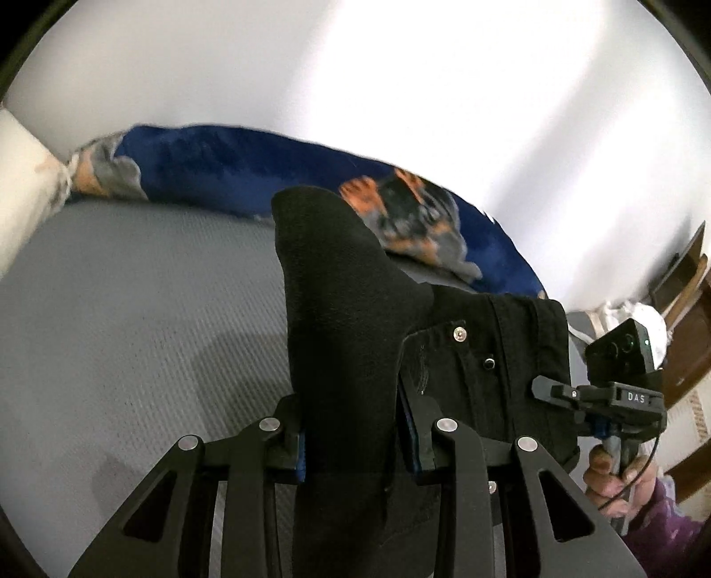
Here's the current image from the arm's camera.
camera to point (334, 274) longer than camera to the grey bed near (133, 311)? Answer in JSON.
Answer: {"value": false}
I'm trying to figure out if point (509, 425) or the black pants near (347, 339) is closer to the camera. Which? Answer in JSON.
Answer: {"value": "black pants near (347, 339)"}
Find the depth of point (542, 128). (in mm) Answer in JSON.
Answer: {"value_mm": 352}
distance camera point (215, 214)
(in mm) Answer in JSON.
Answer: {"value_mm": 320}
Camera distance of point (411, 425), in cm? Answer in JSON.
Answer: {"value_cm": 8.0}
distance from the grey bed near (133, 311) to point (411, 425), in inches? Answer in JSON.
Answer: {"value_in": 9.9}
